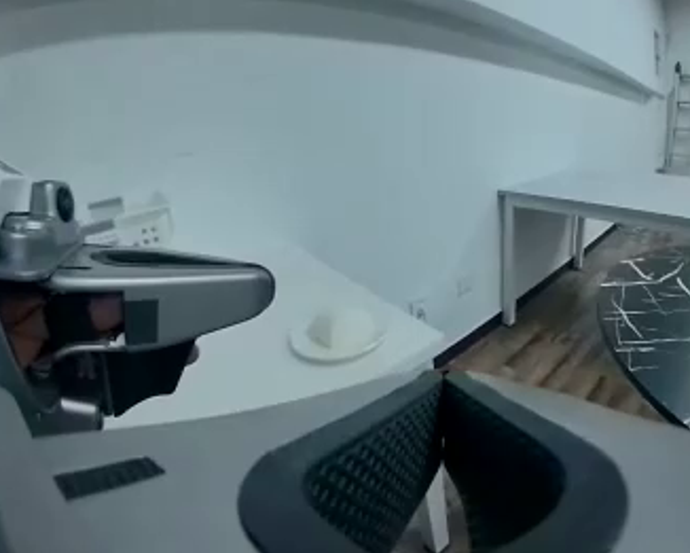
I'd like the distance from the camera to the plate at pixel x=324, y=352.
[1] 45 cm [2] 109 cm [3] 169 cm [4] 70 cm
1
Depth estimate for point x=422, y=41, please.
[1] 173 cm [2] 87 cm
2
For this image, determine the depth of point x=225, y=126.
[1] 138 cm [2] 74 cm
2
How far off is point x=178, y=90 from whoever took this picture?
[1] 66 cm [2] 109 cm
1
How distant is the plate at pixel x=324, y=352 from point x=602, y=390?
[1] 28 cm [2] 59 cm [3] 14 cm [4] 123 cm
4
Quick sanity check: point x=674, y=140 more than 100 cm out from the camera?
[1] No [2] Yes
2
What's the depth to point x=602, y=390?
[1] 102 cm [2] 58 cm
1
